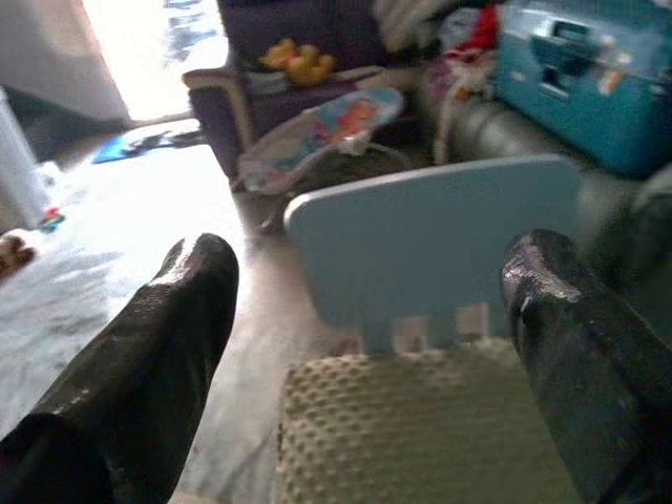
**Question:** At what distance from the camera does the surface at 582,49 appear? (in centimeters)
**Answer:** approximately 81.9 centimeters

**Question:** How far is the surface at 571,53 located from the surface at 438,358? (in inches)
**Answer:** approximately 27.2 inches

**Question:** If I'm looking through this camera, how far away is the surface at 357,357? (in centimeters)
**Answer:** approximately 56.5 centimeters

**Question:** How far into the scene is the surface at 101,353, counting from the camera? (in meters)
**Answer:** approximately 0.061 meters

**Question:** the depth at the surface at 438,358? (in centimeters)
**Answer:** approximately 54.7 centimeters

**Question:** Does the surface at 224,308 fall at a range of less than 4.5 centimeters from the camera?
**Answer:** no

